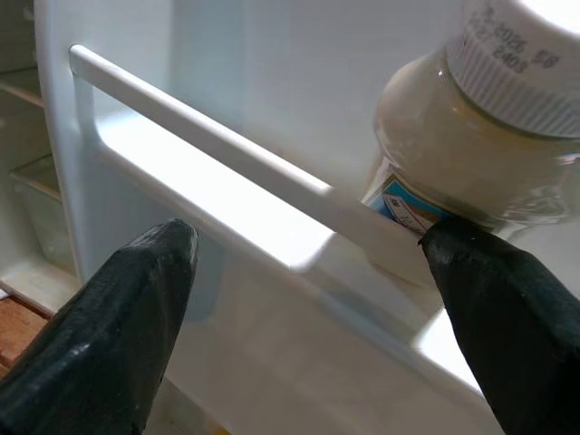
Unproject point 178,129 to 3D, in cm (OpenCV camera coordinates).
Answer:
(-4.5, -3.4, 14.9)

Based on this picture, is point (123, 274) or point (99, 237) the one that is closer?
point (123, 274)

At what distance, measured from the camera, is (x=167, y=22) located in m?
0.185

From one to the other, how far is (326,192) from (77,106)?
139mm

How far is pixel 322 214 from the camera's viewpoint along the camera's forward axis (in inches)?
4.92

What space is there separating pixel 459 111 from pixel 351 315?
0.314ft

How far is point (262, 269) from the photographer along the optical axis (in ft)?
0.532

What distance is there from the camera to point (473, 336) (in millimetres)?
78

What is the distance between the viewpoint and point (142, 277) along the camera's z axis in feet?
0.220

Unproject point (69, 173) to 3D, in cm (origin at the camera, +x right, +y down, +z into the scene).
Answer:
(-12.2, -2.2, 20.2)

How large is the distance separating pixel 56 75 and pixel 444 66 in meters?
0.171

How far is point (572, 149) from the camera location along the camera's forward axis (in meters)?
0.070

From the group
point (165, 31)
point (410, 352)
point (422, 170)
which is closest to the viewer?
point (422, 170)

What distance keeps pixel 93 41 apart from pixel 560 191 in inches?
7.42

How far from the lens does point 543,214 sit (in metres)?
0.083

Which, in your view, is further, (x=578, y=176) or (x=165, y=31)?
(x=165, y=31)

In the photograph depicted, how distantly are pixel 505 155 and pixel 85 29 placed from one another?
0.176m

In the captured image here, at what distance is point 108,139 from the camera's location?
19.1 cm

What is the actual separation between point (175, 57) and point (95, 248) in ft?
0.449

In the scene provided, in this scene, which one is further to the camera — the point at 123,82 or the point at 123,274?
the point at 123,82

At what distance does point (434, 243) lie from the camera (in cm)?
9.5

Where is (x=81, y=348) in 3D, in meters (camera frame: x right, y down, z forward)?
(-0.032, 0.020, 0.055)

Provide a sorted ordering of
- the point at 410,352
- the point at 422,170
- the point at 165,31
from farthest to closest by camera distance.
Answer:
the point at 165,31
the point at 410,352
the point at 422,170
